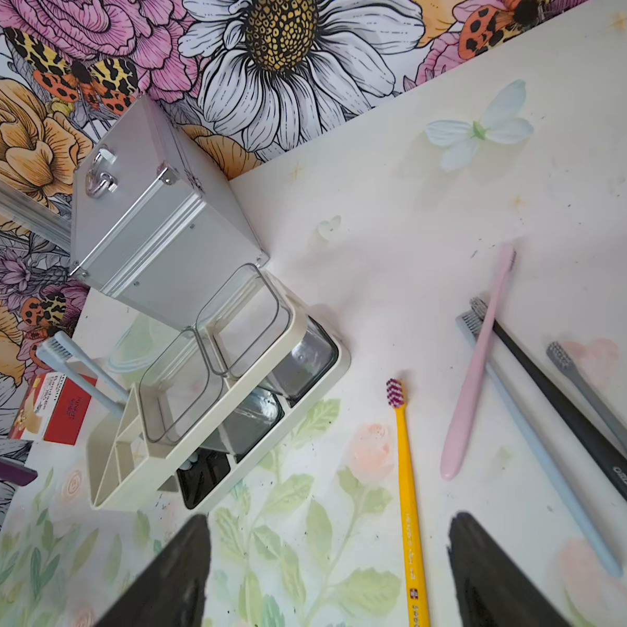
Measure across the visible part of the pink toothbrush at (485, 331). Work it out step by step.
Real size ≈ 19.6 cm
Edges: (446, 480), (508, 244)
Size in the image = √((508 − 446)² + (480 − 244)²) = 244 px
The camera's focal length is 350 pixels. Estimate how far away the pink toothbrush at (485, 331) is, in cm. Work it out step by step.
Depth = focal length × real size ÷ size in the image = 350 × 19.6 ÷ 244 = 28.1 cm
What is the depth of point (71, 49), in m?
0.460
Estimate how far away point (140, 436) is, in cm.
30.8
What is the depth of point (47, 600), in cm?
44.7
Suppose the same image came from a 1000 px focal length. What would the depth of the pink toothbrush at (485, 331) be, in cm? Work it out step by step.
Depth = focal length × real size ÷ size in the image = 1000 × 19.6 ÷ 244 = 80.3 cm
